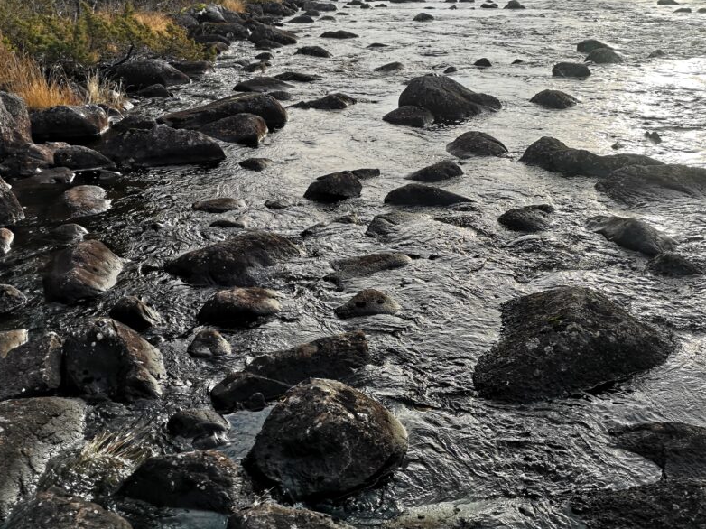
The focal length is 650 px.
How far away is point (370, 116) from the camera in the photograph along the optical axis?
1425cm

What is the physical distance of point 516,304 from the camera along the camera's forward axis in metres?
6.26

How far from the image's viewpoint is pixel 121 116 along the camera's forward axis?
1377cm

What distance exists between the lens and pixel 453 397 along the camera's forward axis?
5.02 m

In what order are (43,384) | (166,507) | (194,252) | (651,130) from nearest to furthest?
1. (166,507)
2. (43,384)
3. (194,252)
4. (651,130)

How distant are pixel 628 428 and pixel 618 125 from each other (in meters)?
10.4

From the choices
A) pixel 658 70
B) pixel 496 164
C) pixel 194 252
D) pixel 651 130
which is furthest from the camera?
pixel 658 70

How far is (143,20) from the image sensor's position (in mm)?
21963

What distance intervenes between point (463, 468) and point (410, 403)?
776 mm

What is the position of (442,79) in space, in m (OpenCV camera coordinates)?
(2.05, -4.23, 14.78)

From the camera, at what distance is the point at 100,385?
490 cm

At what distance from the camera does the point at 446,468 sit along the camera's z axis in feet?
14.0

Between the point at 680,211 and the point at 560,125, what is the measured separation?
17.0 ft

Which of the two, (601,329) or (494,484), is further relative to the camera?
(601,329)

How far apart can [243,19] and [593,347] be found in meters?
31.1

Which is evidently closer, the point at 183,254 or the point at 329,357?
the point at 329,357

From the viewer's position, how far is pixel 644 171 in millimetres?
9769

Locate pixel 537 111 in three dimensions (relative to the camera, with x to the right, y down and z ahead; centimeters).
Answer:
(419, -348, 1474)

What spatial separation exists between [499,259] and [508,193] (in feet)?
7.97

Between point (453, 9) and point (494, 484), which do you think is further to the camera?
point (453, 9)

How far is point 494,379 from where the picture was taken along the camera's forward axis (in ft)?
17.0

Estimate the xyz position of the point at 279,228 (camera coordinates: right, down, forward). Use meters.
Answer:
(-0.94, -0.46, 8.27)

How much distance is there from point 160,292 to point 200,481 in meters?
3.01
